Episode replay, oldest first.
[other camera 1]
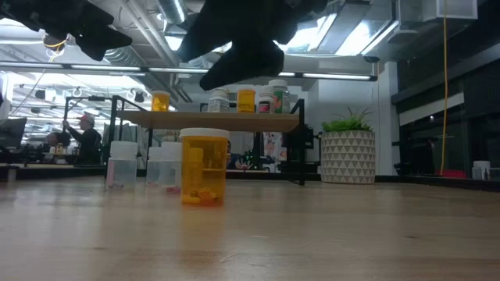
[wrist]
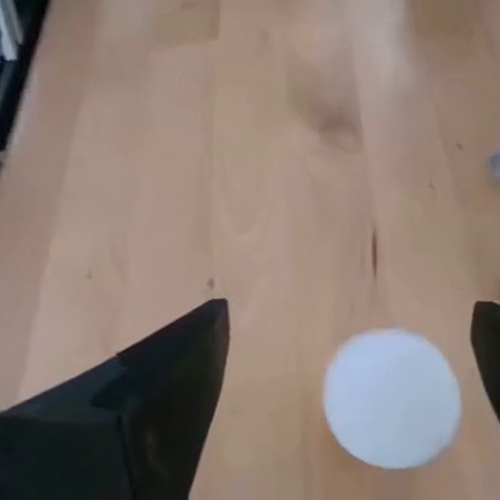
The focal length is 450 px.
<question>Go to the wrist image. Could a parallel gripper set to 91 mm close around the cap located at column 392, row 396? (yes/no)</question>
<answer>yes</answer>
